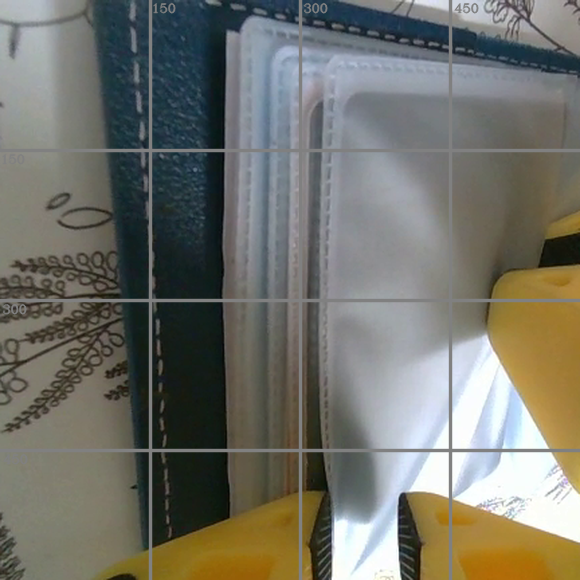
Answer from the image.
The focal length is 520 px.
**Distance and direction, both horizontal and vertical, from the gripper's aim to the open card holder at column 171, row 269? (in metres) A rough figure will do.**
left: 0.03 m, up: 0.05 m

